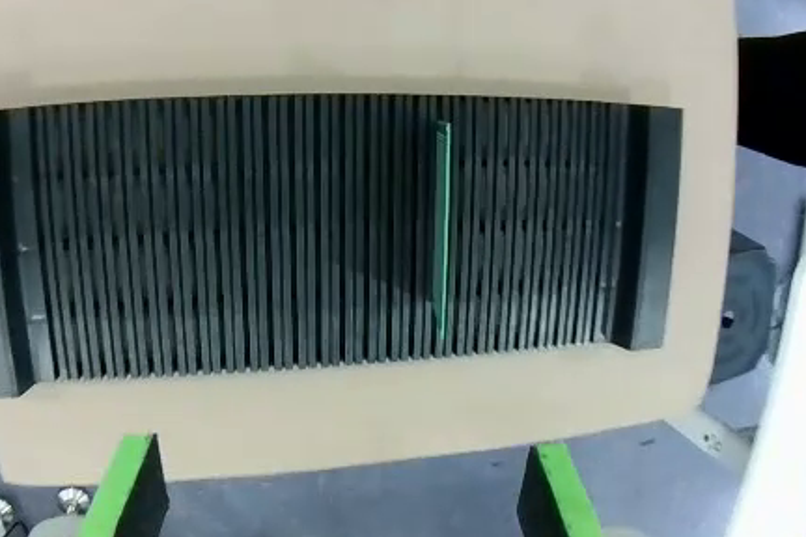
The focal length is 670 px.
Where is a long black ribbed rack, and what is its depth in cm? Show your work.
Pixel: (204, 241)
Edge pixels: (331, 95), (350, 364)
Span in pixels = √((350 − 331)² + (364 − 95)²) = 270 px
Actual span ≈ 17.7 cm
Depth = focal length × actual span ÷ span in pixels = 670 × 17.7 ÷ 270 = 43.9 cm
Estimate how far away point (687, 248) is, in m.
0.50
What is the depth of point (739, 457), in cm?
70.2
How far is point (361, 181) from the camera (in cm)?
41.8
